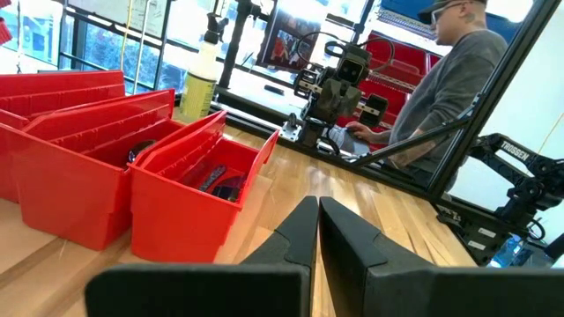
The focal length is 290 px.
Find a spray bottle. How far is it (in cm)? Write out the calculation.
Location: (198, 83)
Opposite edges: (193, 65), (216, 70)
Apparent span = sqrt((216 - 193)**2 + (70 - 65)**2) = 24 px
True span ~ 5.2 cm
Distance = focal length * true span / apparent span = 290 * 5.2 / 24 = 62.8 cm
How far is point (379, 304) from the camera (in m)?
0.048
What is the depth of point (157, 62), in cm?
324.8
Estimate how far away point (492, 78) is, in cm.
66.4
